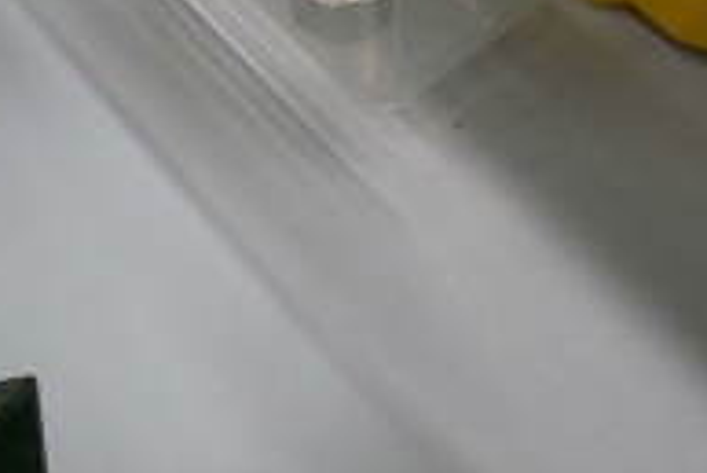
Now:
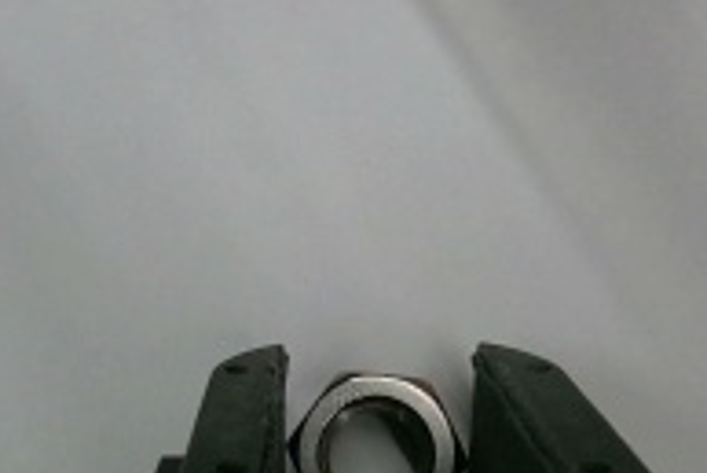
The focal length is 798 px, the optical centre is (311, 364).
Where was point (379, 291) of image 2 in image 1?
[219, 443]
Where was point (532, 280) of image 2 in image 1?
[326, 421]
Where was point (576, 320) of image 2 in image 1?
[360, 445]
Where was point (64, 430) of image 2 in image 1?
out of view
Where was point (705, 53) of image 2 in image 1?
[424, 254]
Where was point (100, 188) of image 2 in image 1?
hidden
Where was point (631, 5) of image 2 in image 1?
[372, 227]
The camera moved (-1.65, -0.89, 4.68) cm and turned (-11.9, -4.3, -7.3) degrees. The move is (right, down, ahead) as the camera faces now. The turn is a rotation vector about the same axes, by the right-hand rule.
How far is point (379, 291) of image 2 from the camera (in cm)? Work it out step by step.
Same point in image 1: (219, 443)
Lens distortion: small
Without the rotation = (219, 443) rotated by (11.9, 4.3, 7.3) degrees = (281, 269)
Shift in x = 281 - 379 = -98 px
Pixels from centre = 281 - 311 = -30 px
Depth = (focal length * move right - pixels from centre * move ahead) / shift = (798 * (-1.65) - (-30) * 4.68) / (-98) = (-1316.7 - (-140.4)) / (-98) = -1176.3 / (-98) = 12.0 cm
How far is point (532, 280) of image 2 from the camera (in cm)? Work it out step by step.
Same point in image 1: (326, 421)
Lens distortion: small
Without the rotation = (326, 421) rotated by (11.9, 4.3, 7.3) degrees = (390, 260)
Shift in x = 390 - 532 = -142 px
Pixels from centre = 390 - 311 = 79 px
Depth = (focal length * move right - pixels from centre * move ahead) / shift = (798 * (-1.65) - 79 * 4.68) / (-142) = (-1316.7 - 369.72) / (-142) = -1686.42 / (-142) = 11.9 cm
